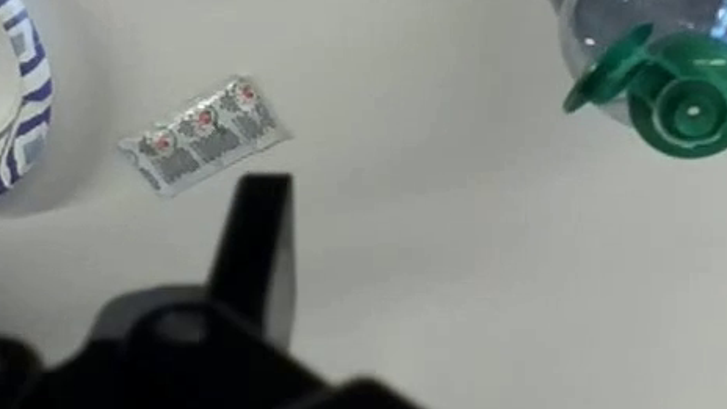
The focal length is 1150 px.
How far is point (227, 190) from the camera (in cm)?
57.3
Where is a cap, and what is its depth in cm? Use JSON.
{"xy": [677, 76], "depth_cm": 29.1}
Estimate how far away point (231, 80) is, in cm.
54.8
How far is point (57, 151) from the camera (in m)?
0.578
